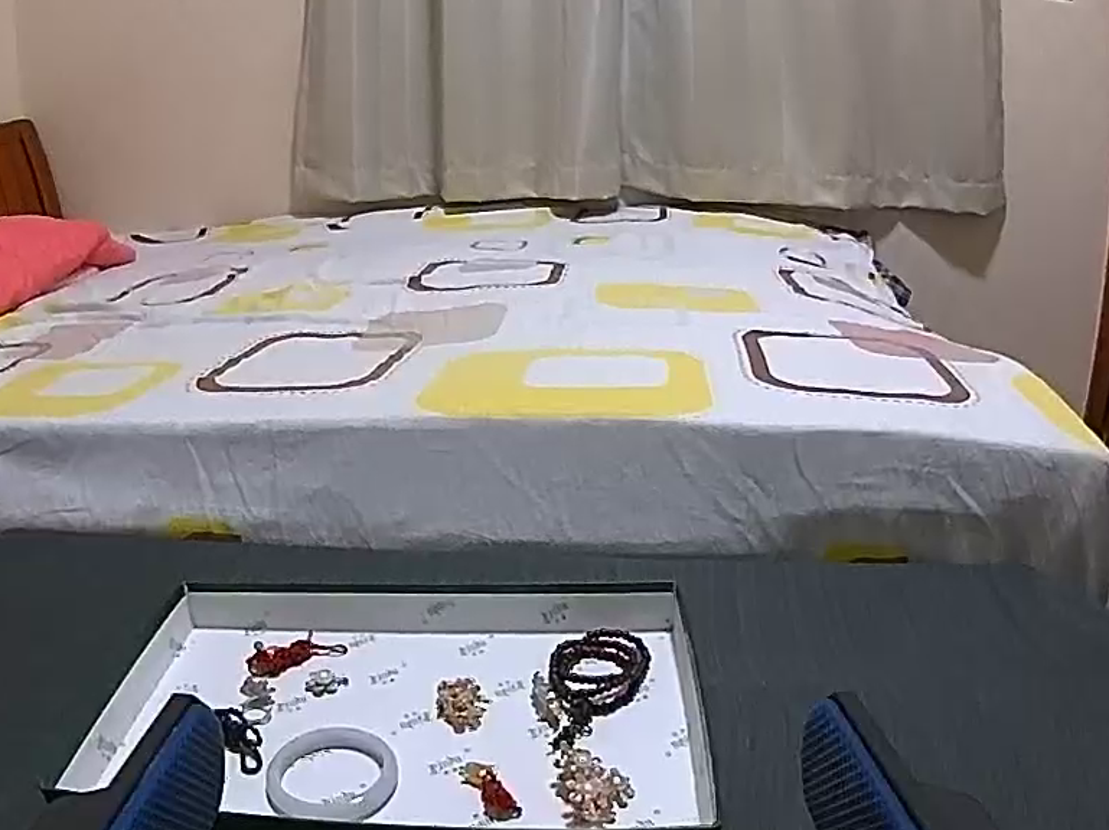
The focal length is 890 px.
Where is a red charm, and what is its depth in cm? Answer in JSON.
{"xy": [270, 663], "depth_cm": 53.0}
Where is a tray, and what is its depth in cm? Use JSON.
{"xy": [407, 643], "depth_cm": 55.6}
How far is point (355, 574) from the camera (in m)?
0.68
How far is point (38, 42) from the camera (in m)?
2.03
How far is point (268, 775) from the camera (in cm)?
43.4
